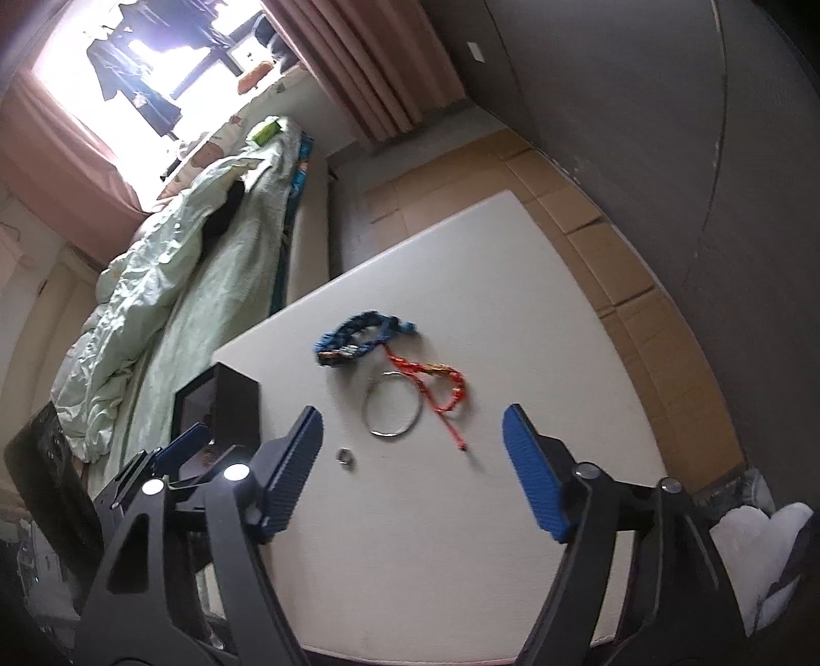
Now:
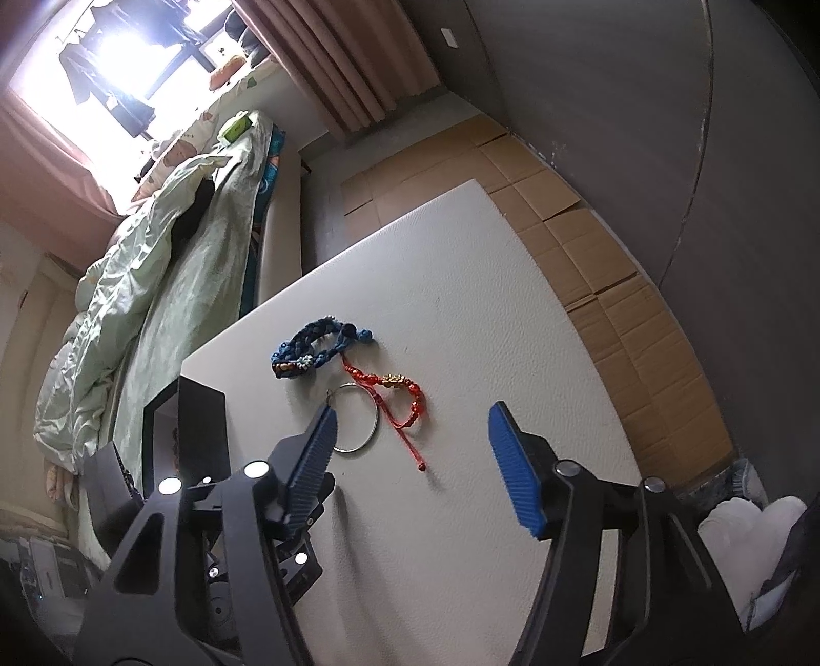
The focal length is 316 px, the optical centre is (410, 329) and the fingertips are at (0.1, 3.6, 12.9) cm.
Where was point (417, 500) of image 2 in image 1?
[457, 479]
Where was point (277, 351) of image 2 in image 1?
[319, 342]
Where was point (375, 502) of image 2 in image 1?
[415, 482]
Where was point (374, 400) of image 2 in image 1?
[417, 387]
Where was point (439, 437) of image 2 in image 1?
[480, 420]
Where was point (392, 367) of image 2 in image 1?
[435, 357]
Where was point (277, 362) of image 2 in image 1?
[320, 351]
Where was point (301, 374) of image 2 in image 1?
[344, 362]
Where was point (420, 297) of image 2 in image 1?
[461, 294]
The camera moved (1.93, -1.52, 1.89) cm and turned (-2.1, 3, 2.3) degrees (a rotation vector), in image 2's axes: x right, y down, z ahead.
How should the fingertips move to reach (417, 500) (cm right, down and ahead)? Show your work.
Match in image 1: (457, 479)
Lens distortion: too large to triangulate
Depth by eye ≈ 17.3 cm
Right of the camera ≈ 0.4 cm
Down from the camera ≈ 10.5 cm
From the fingertips = (right, down, depth) - fingertips = (0.4, 10.5, 17.3) - (0.1, 3.6, 12.9) = (0.3, 6.9, 4.4) cm
Between the fingers? no
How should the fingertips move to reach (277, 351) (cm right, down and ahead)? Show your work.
Match in image 1: (319, 342)
Lens distortion: too large to triangulate
Depth by eye ≈ 26.2 cm
Right of the camera ≈ -11.9 cm
Down from the camera ≈ 2.0 cm
From the fingertips = (right, down, depth) - fingertips = (-11.9, 2.0, 26.2) - (0.1, 3.6, 12.9) = (-12.0, -1.6, 13.3) cm
Between the fingers? no
